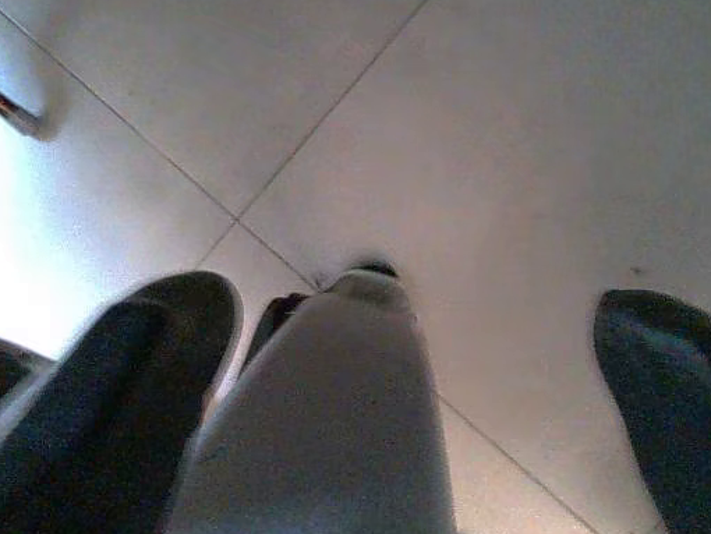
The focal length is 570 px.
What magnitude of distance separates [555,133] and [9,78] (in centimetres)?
63.2

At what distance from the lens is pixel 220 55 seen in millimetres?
640

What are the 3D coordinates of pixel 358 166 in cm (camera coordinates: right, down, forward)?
(0.4, -11.3, 63.4)

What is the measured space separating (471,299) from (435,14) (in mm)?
324

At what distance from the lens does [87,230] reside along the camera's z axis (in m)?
0.655

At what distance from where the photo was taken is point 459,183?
0.630 m

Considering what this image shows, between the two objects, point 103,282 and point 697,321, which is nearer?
point 697,321

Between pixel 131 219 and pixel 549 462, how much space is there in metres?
0.553

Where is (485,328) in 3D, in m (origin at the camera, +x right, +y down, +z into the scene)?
(0.146, 0.069, 0.634)

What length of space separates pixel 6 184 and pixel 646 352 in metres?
0.740

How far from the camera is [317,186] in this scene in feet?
2.091

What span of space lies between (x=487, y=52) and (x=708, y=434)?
2.054 feet

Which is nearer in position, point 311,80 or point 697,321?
point 697,321

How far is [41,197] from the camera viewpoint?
2.157 ft

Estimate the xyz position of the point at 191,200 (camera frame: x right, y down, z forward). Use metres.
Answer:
(-0.187, -0.076, 0.646)

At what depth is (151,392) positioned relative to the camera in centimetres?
6.9

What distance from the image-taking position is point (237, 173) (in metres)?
0.642

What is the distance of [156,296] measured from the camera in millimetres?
80

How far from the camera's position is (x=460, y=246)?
2.071 feet

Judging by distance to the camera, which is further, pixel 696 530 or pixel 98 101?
pixel 98 101

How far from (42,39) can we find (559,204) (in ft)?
2.038
